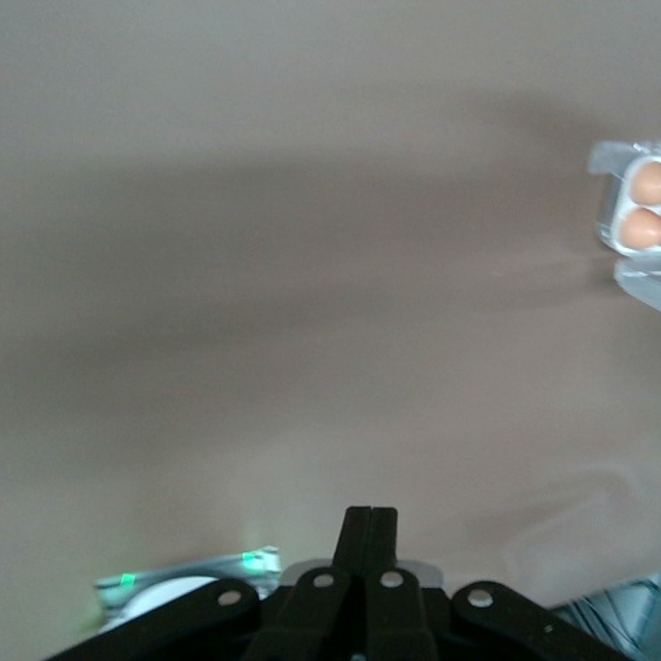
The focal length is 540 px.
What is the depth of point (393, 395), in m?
0.596
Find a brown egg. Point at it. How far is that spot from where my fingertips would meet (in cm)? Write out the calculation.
Where the fingertips would meet: at (370, 538), depth ≈ 16.4 cm
Brown egg: at (654, 182), depth ≈ 50.4 cm
Ahead = object depth - fingertip depth = 50.4 - 16.4 = 34.0 cm
Right of the fingertips ≈ 24.9 cm
Down from the fingertips ≈ -20.9 cm
Total distance = sqrt(ahead^2 + right^2 + down^2) = sqrt(34.0^2 + 24.9^2 + (-20.9)^2) = 47.0 cm
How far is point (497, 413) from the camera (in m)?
0.656
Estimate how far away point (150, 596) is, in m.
0.612
